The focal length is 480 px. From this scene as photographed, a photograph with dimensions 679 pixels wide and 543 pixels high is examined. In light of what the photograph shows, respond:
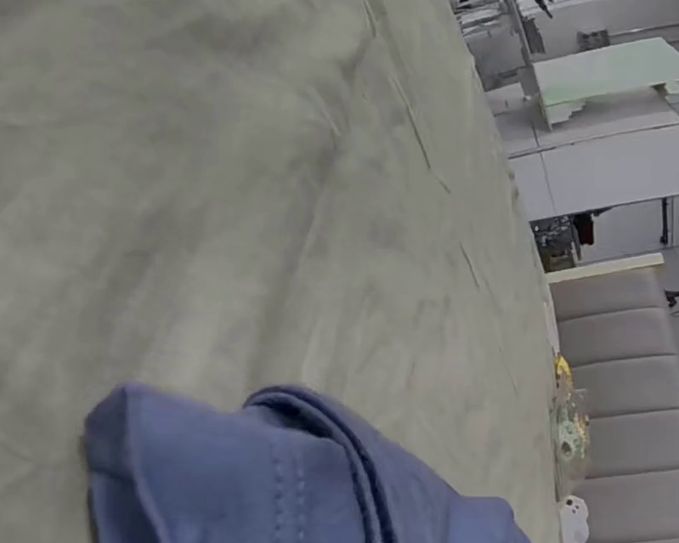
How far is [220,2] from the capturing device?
15.1cm

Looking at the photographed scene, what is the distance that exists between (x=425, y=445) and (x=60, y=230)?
0.20 m

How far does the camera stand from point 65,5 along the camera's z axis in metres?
0.09

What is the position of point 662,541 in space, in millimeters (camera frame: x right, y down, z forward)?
(688, 542, 756)

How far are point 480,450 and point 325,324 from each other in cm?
23.0

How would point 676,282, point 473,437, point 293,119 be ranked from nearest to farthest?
1. point 293,119
2. point 473,437
3. point 676,282

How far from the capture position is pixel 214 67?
14.3 cm

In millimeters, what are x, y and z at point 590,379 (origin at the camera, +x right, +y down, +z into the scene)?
(642, 258, 1108)

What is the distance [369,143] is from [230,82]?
0.12 m

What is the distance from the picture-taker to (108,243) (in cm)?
9.4

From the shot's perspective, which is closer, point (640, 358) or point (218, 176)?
point (218, 176)

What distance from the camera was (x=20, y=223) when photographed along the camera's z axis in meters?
0.08

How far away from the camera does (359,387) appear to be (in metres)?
0.18

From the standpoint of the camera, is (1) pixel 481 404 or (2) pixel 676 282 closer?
(1) pixel 481 404

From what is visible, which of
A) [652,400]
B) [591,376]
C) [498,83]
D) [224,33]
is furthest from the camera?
[498,83]

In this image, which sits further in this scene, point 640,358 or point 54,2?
point 640,358

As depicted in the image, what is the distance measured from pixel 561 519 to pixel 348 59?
887mm

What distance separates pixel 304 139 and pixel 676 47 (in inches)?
266.10

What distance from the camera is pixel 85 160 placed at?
3.67 inches

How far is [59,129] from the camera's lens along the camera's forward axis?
0.289 feet

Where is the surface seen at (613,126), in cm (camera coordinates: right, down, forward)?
(212.9, -123.4, 338.4)

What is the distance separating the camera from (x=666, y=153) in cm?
283.0
